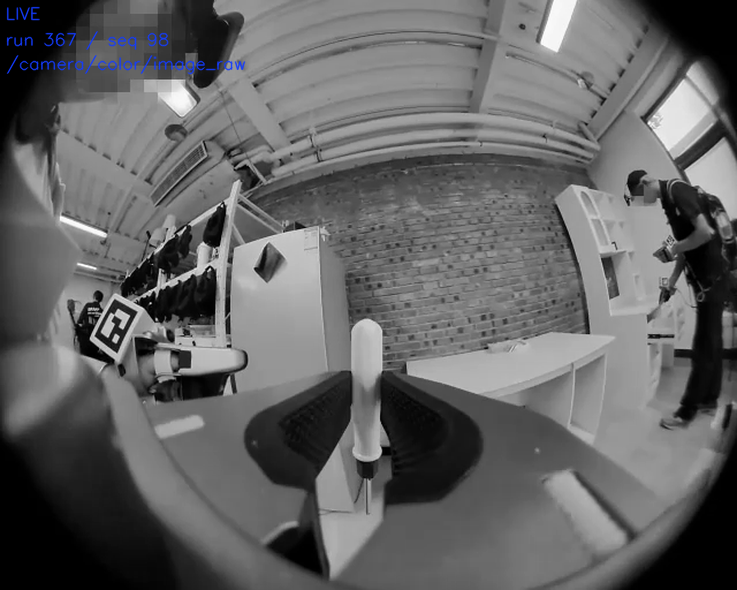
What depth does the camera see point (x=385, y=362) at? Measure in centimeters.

approximately 120.4 centimetres

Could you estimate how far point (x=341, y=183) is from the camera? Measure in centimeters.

approximately 149.9 centimetres

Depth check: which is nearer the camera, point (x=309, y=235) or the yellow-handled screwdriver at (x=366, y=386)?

the yellow-handled screwdriver at (x=366, y=386)

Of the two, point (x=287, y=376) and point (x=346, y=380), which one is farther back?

point (x=287, y=376)

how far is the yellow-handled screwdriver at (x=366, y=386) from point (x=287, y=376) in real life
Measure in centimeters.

approximately 72.9 centimetres

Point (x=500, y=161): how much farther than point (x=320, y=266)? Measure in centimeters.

approximately 53.6 centimetres

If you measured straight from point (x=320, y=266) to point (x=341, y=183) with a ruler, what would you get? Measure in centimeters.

approximately 119.2 centimetres

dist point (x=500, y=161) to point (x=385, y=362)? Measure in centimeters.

approximately 220.2 centimetres

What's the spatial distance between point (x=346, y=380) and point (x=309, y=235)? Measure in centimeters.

approximately 76.6 centimetres

